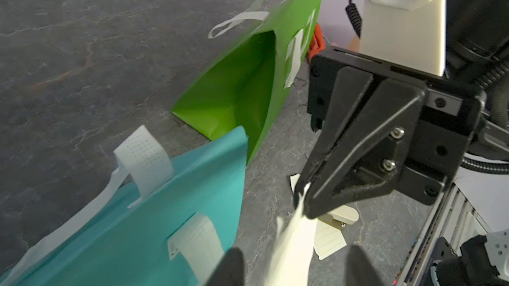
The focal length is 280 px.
[request] How far in front of the end effector tip, along its axis, is the green bag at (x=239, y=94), in cm? Digits only.
[reply] 32.8
[request] Which way should I jog the tool to line it up with the green bag, left or right?
[reply] left
